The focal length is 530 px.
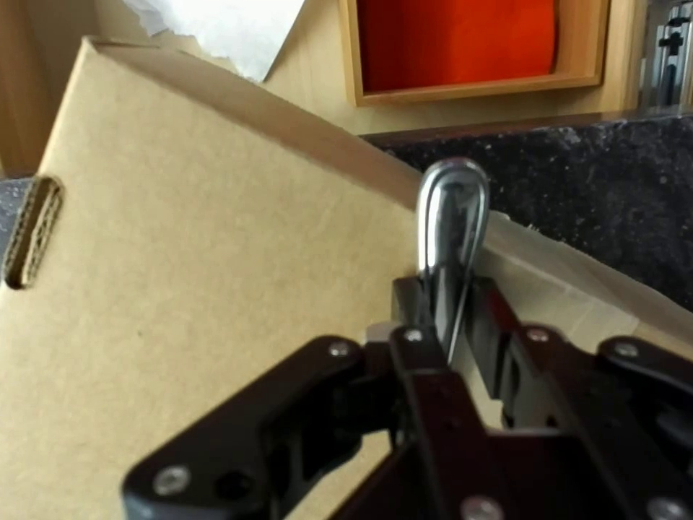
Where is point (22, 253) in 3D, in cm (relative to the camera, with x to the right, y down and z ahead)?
(-9.7, -0.2, 16.0)

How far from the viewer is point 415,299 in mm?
152

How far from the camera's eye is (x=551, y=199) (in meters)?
0.253

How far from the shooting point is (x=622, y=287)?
229mm

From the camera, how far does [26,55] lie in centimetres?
33.8

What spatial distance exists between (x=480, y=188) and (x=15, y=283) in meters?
0.142

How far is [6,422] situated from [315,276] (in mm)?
114

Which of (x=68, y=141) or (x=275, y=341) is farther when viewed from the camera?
(x=275, y=341)

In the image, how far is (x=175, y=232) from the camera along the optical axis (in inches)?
6.25

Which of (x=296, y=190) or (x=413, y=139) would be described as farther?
(x=413, y=139)

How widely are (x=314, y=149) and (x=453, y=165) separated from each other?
4.2 centimetres

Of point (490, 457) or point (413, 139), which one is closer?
point (490, 457)

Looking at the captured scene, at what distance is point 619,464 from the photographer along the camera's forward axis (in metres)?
0.078

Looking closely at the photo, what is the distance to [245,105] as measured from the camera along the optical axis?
166mm

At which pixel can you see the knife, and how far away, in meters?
(452, 209), 0.153 meters

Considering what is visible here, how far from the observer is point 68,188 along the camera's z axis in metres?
0.152

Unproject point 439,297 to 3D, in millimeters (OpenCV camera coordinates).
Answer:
(29, 11, 164)

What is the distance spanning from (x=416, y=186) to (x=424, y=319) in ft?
0.233
